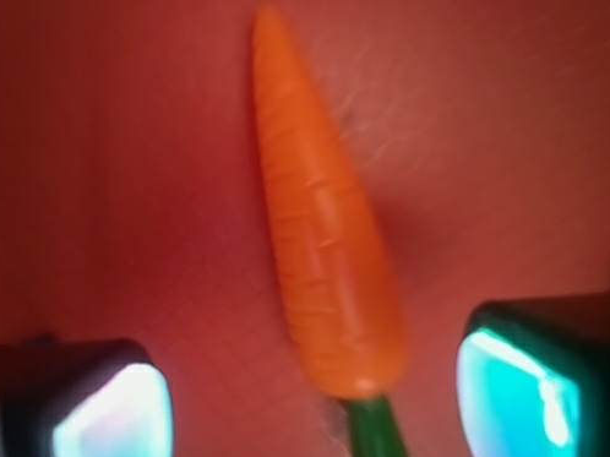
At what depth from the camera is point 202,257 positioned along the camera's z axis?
120 millimetres

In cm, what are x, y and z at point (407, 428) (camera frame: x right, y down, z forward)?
(3.7, 7.2, 14.3)

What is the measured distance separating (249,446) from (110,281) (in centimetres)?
7.3

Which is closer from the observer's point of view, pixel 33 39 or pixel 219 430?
pixel 33 39

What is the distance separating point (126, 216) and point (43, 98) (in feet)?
0.124

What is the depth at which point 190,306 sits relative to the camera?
0.123 meters

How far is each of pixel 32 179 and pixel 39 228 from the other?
0.046 feet

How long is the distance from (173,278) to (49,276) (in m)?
0.036

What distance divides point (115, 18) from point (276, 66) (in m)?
0.043

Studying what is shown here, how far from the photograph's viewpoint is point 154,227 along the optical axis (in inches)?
4.56

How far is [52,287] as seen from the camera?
0.385 feet

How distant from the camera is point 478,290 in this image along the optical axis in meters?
0.132

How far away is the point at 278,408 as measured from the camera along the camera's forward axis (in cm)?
13.5

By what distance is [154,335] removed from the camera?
0.124 m

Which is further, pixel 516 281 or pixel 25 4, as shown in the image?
pixel 516 281

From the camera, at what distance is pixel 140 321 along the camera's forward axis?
0.122 m

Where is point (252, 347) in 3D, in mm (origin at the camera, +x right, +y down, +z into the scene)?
(-16, 38, 128)

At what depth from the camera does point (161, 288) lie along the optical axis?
0.121m

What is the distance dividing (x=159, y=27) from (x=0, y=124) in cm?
5.0

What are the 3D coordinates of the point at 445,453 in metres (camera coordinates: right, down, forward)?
(0.053, 0.085, 0.147)
